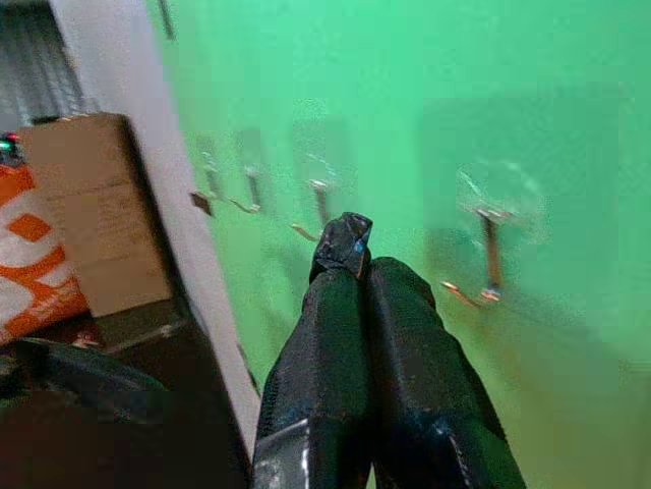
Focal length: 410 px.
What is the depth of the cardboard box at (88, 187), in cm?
82.4
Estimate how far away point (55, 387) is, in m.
0.19
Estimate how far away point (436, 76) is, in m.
0.11
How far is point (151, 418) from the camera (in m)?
0.19
